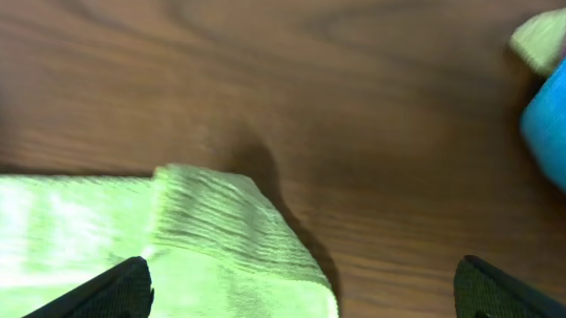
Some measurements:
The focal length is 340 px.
Operator: Tell me the distance between the point at (557, 224) and the point at (475, 295). (in millimeters) No need to be exact.
Robot: About 180 millimetres
Operator: Can you tell me which is farther away, the point at (557, 224) or the point at (475, 295)?
Robot: The point at (557, 224)
Operator: In this picture, how far from the camera is the point at (399, 22)? (in millimeters) No need to be exact.
Robot: About 248 millimetres
Operator: What distance separates the point at (250, 107) from the camera? (in millimeters) No need to be exact.
Robot: About 230 millimetres
Operator: camera to the point at (540, 196) distance pls
(in millimeters) No need to be exact.
Robot: About 210 millimetres
